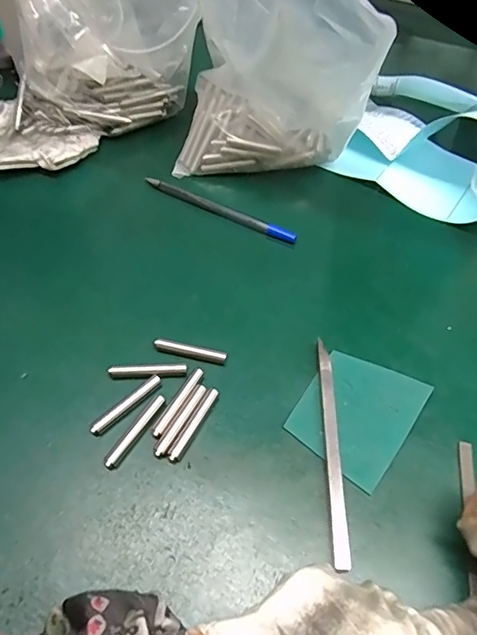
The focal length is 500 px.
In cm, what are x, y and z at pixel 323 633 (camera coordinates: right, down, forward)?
(3.3, 11.9, 19.7)

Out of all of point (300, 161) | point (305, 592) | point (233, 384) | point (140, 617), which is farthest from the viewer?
point (300, 161)

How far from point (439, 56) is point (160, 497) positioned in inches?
31.26

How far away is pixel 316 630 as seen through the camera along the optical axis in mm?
198

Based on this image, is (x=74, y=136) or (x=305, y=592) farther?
(x=74, y=136)

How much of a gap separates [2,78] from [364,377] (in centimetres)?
48.3

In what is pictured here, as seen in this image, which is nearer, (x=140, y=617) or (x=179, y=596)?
(x=140, y=617)

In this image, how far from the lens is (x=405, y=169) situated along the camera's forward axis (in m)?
0.455

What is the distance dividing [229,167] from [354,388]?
9.18 inches

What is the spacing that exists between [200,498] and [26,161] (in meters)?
0.319

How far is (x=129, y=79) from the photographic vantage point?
464 millimetres

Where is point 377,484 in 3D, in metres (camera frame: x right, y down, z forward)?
(0.080, 0.096, 0.292)

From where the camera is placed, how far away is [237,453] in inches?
11.92

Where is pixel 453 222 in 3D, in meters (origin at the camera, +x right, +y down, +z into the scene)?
(0.187, -0.082, 0.421)

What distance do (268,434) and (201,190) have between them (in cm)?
24.2

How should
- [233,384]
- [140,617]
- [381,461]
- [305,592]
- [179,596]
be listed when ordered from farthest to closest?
1. [233,384]
2. [381,461]
3. [179,596]
4. [305,592]
5. [140,617]

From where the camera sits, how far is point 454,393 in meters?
0.327

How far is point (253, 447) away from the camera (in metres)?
0.305

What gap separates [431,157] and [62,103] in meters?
0.347

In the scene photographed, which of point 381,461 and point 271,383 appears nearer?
point 381,461

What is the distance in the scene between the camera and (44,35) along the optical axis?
1.419ft

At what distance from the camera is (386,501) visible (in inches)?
11.37

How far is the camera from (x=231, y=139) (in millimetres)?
425
